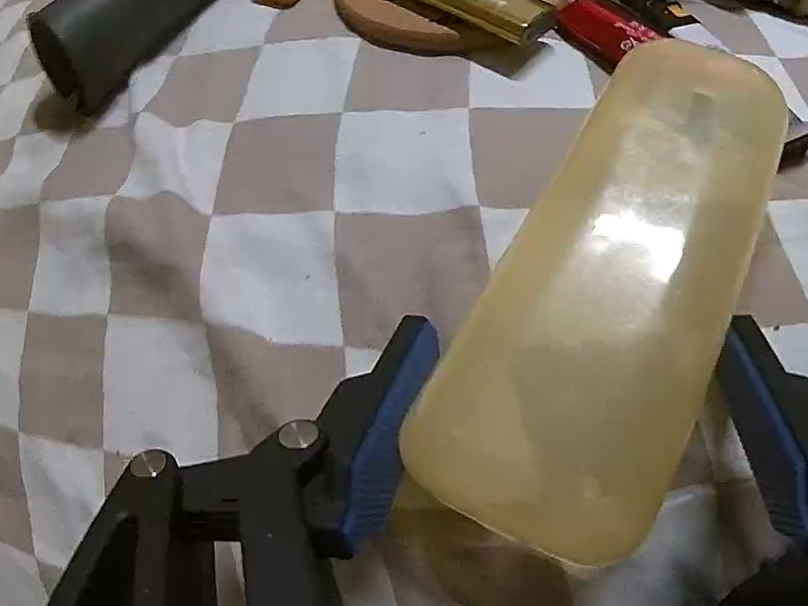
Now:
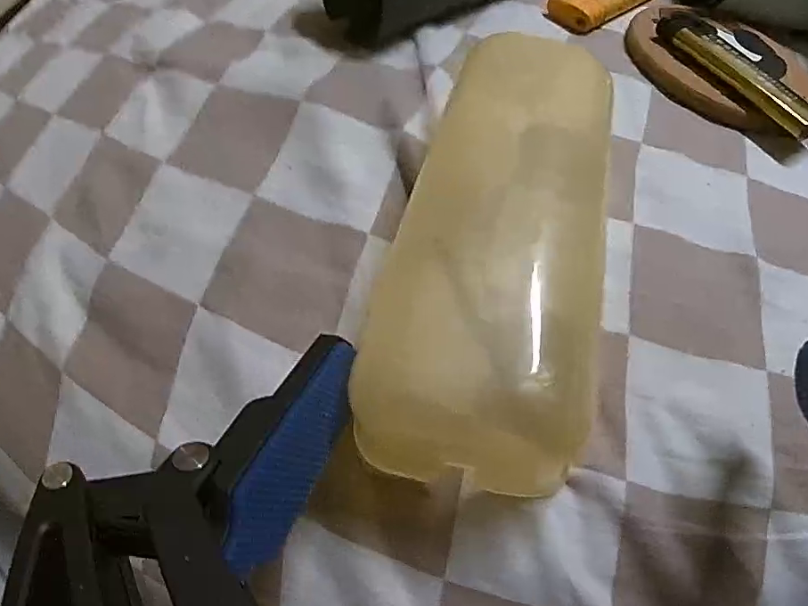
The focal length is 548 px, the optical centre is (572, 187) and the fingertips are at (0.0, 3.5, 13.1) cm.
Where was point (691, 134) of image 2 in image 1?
[397, 81]
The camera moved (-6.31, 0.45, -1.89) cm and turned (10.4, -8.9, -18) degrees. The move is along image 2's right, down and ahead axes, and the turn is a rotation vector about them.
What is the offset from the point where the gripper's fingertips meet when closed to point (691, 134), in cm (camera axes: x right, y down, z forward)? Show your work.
Same point in image 1: (397, 81)
Lens distortion: small
Without the rotation = (397, 81) rotated by (-10.4, 8.9, 18) degrees = (513, 149)
Disparity in x = 513 - 691 = -178 px
Pixels from centre = 513 - 572 = -59 px
Depth = (focal length * move right - pixels from centre * move ahead) / disparity = (548 * (-6.31) - (-59) * (-1.89)) / (-178) = (-3457.88 - 111.51) / (-178) = -3569.39 / (-178) = 20.1 cm
Right of the camera = (x - centre x) * depth / focal length = (691 - 572) * 20.1 / 548 = 4.4 cm
Down from the camera = (y - centre y) * depth / focal length = (134 - 187) * 20.1 / 548 = -1.9 cm
Offset = (right, down, depth) - fingertips = (4.4, -1.9, 20.1) - (0.0, 3.5, 13.1) = (4.4, -5.4, 7.0) cm
Between the fingers? no
